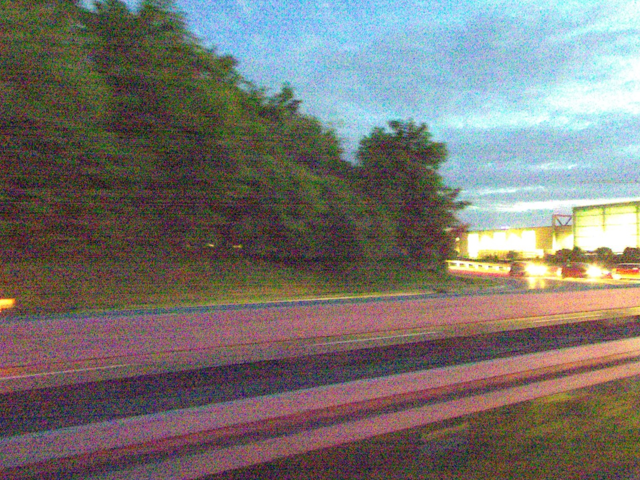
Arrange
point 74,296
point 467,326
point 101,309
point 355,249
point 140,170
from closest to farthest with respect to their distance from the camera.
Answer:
point 467,326 < point 101,309 < point 74,296 < point 140,170 < point 355,249

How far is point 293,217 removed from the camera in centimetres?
2149

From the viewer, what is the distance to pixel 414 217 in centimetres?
2908

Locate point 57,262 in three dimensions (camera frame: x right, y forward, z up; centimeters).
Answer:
(-979, 1744, -80)

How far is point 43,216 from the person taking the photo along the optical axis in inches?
729

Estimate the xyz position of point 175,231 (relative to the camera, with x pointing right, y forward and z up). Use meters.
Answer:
(-6.18, 19.82, 0.33)

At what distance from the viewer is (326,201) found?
24780 mm

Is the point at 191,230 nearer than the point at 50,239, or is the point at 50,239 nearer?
the point at 50,239

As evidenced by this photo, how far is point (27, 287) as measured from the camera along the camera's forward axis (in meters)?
7.81

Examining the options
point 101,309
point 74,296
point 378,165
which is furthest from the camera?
point 378,165

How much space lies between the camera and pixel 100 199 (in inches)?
701

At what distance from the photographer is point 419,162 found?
99.9 ft

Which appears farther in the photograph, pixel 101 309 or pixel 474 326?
pixel 101 309

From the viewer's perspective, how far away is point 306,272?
877 inches

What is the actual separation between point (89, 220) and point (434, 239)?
73.7 feet

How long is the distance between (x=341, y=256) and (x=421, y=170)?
8.87m

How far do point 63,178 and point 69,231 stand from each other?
1.94 metres

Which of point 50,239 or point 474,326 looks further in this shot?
point 50,239

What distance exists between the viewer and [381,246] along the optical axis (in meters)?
23.8

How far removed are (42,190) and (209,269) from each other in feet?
21.5

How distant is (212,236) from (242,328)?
401 inches

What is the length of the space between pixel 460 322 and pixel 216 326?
861 cm

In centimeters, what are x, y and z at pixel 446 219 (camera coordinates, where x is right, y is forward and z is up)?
(888, 3116, 134)
